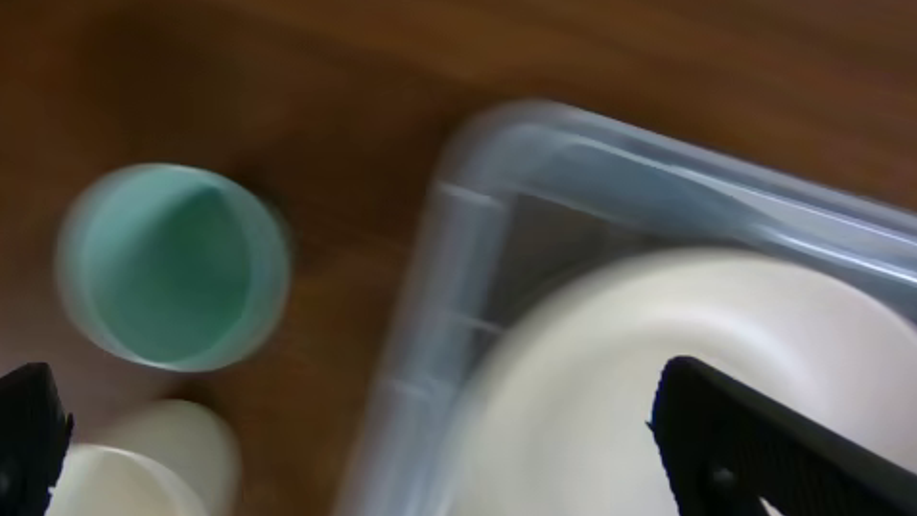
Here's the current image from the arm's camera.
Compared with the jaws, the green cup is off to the left.
